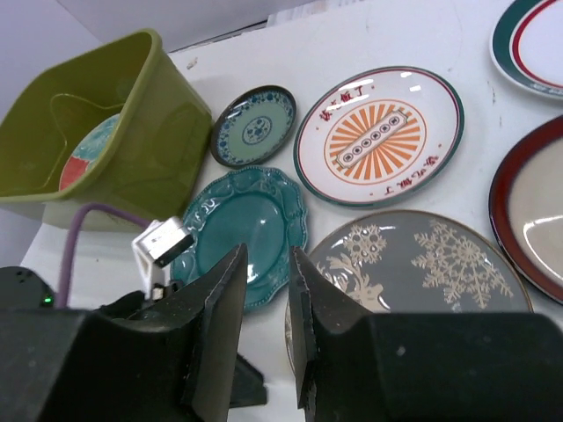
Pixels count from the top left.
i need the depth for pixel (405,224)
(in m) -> approx. 0.356 m
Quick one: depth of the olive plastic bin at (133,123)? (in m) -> approx. 0.413 m
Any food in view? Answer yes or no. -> no
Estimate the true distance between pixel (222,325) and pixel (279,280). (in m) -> approx. 0.285 m
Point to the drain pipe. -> I can't find the drain pipe in this picture.
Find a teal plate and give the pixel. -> (251,232)
